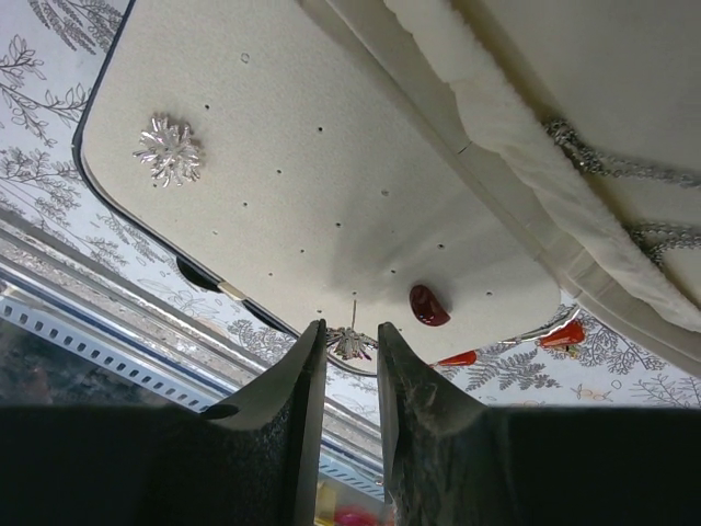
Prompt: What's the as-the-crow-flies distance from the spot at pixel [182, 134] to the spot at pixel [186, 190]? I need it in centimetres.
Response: 2.2

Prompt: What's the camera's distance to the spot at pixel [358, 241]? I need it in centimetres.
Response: 14.1

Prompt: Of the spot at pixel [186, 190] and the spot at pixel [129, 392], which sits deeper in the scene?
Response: spot at pixel [129, 392]

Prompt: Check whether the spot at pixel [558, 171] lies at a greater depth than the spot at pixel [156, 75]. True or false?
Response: true

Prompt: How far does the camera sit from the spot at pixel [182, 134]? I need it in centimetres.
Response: 12.4

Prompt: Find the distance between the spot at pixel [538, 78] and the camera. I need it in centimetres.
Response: 12.6

